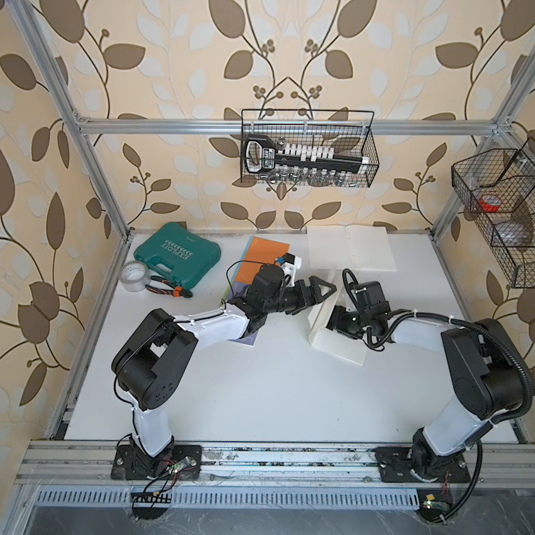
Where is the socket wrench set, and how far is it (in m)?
(279, 162), 0.873 m
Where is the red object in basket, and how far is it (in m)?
(488, 203), 0.825 m
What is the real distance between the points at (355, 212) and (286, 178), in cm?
39.9
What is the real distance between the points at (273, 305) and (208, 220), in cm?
60.1
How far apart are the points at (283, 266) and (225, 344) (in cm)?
29.6
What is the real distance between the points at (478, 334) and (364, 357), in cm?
40.5
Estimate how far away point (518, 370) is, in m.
0.44
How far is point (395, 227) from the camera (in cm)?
125.5
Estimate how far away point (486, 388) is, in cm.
46.9
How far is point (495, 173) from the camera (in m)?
0.88
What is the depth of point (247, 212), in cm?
120.5
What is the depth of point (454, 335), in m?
0.52
